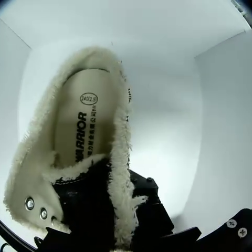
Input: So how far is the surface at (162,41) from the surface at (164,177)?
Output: Straight line: 204 millimetres.
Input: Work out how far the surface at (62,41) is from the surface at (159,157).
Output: Approximately 212 millimetres.
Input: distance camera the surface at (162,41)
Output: Close to 124 millimetres.
